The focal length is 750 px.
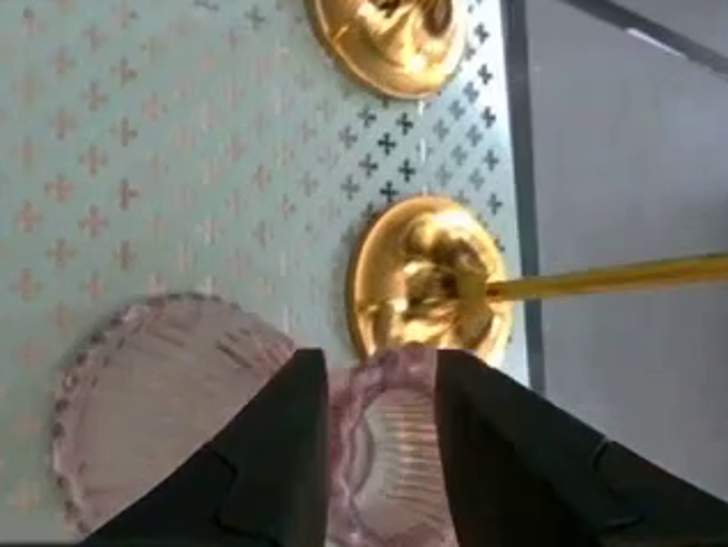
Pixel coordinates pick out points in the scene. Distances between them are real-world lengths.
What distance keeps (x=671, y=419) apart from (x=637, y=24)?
1096 mm

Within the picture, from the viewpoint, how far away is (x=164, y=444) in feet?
0.610

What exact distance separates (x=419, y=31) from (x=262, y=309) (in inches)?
4.23

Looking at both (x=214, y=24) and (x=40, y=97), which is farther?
(x=214, y=24)

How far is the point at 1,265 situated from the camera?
16.9 centimetres

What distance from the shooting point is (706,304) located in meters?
2.229

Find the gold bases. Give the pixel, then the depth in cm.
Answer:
(435, 283), 23.6 cm

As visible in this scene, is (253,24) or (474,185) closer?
(253,24)

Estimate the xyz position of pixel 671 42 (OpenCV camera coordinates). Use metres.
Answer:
(0.902, -0.679, 2.228)

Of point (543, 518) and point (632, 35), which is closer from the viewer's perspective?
point (543, 518)

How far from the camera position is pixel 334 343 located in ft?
0.734

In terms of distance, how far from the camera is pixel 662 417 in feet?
6.674

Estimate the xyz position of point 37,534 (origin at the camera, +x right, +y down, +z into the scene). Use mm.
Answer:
(-74, 59, 167)

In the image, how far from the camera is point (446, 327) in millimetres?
237

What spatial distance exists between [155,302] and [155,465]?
0.041 meters

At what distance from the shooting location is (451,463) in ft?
0.323

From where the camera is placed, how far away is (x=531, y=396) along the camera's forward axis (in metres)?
0.089
